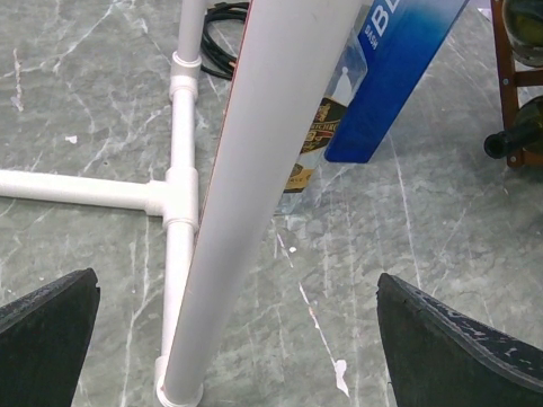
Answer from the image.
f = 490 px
Relative to where the hand is now, is the green wine bottle at 540,43 left or right? Answer in JSON.
Answer: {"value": "right"}
Would the gripper still be short of the green wine bottle at 540,43 after advancing 70 centimeters in the direction it points? Answer in JSON.
Answer: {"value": false}
